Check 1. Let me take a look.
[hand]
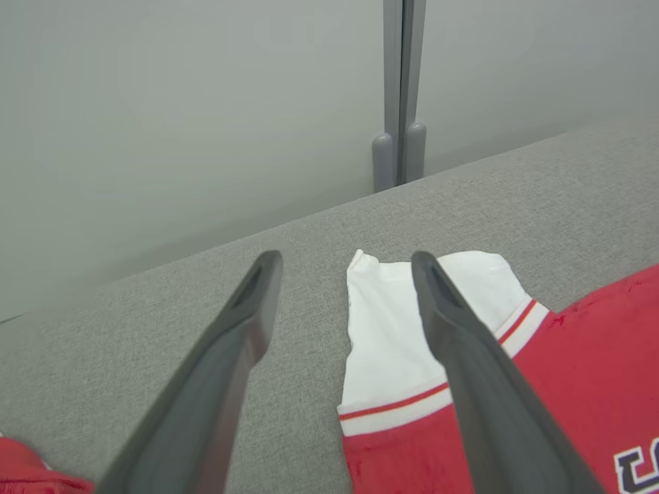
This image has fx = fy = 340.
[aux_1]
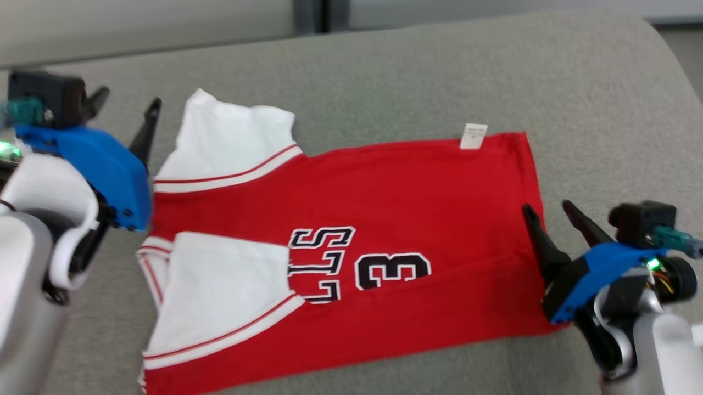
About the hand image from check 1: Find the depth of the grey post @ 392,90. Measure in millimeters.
529

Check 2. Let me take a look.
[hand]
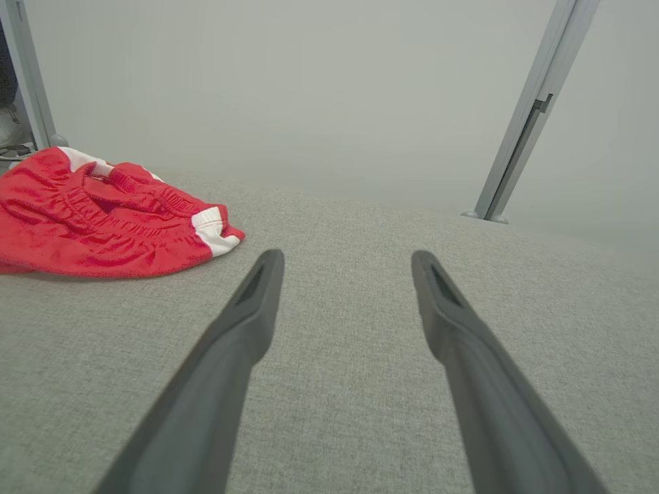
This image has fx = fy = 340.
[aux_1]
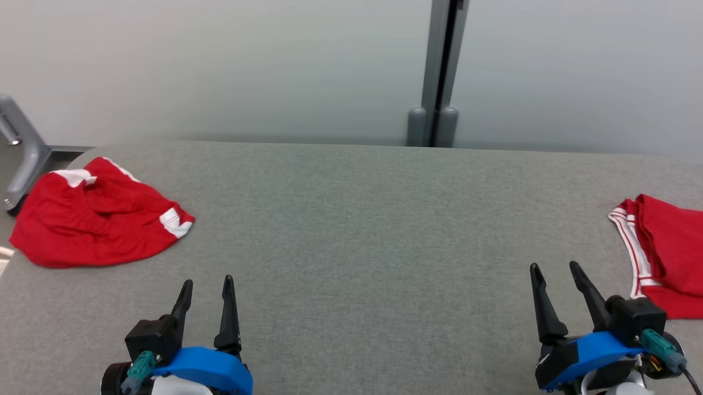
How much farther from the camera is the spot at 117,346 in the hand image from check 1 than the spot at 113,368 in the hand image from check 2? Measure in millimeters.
86

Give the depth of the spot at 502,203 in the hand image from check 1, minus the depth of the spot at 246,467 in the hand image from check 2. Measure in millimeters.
139

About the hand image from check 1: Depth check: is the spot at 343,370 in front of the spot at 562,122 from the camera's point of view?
yes

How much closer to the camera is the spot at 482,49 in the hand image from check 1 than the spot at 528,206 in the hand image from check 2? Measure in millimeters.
182

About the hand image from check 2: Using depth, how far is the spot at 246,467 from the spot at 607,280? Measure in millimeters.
381

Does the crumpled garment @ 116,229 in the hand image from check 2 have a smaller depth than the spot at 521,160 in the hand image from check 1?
yes

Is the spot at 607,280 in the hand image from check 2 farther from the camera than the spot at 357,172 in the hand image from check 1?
no

